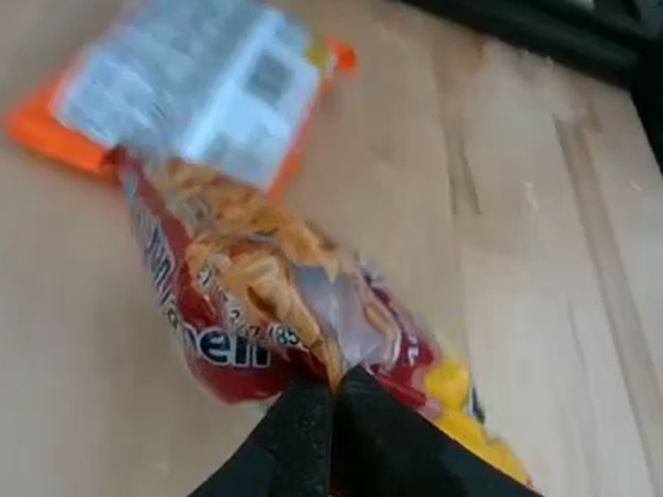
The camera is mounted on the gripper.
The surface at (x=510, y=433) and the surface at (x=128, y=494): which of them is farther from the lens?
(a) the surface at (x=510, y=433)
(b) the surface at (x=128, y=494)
a
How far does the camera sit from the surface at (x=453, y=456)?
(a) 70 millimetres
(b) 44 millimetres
a
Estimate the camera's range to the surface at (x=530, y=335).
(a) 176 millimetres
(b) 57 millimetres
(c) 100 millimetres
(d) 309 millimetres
d
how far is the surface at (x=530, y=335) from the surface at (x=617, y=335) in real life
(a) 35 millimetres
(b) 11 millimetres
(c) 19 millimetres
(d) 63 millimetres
d
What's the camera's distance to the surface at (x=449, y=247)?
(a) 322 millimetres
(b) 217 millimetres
a
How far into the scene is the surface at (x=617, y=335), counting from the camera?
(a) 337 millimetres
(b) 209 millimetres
a
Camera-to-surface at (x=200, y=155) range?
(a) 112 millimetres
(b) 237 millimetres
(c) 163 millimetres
b
